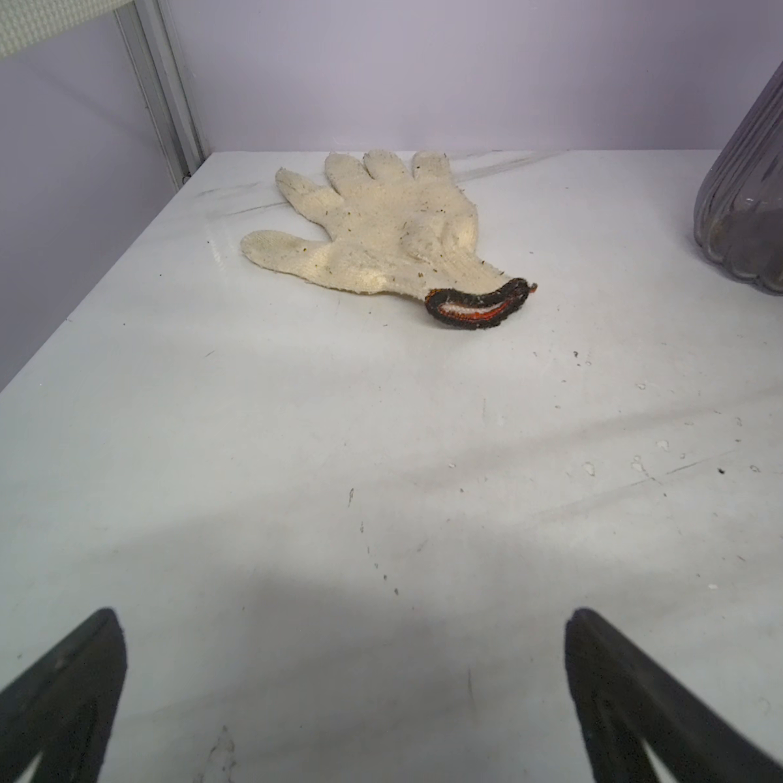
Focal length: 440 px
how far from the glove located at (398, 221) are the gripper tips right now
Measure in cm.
25.4 centimetres
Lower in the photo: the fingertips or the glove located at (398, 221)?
the fingertips
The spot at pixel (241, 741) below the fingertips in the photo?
yes
